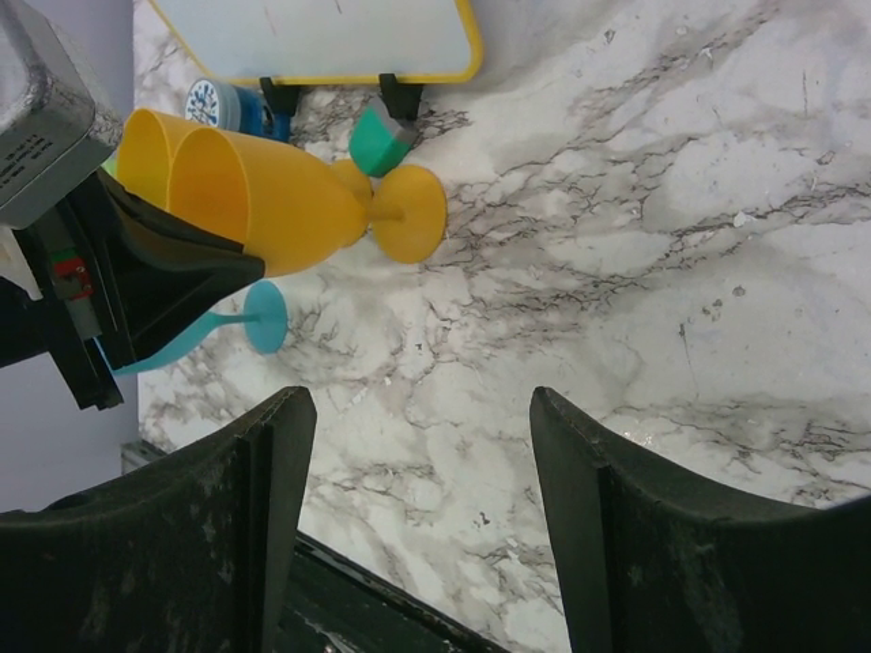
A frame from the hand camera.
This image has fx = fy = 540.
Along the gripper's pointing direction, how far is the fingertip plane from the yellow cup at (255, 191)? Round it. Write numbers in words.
fourteen centimetres
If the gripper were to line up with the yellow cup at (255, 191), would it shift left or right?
left
